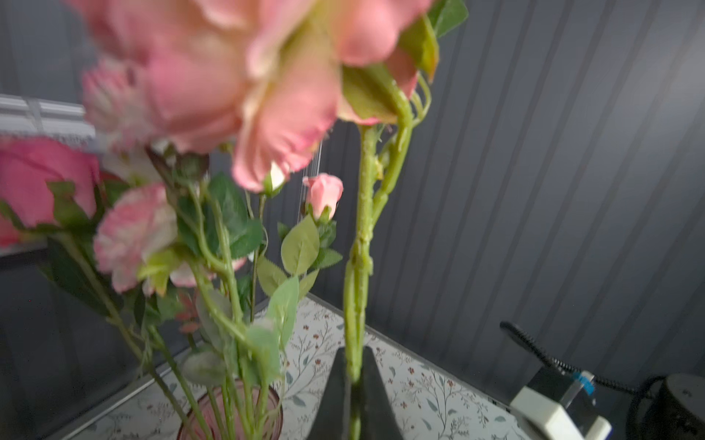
Find the difference in distance from the camera, the surface at column 474, row 256 versus the surface at column 109, row 239.
A. 1.497 metres
B. 0.840 metres
C. 0.471 metres
C.
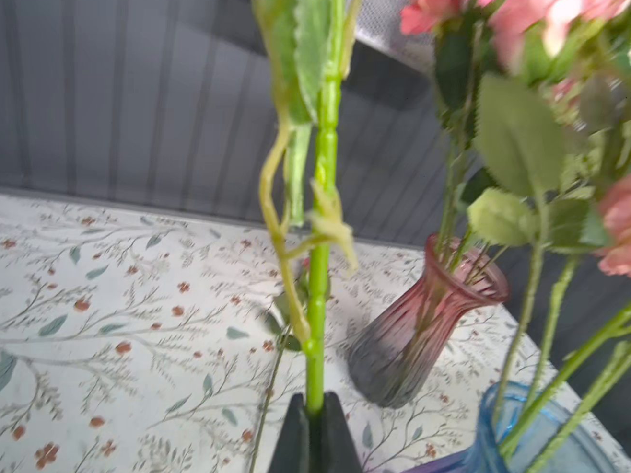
Find the difference in distance from the camera, the surface at column 376, row 226 versus the surface at column 140, row 32.
A. 0.085 metres
B. 0.176 metres
C. 0.041 metres
D. 0.363 metres
D.
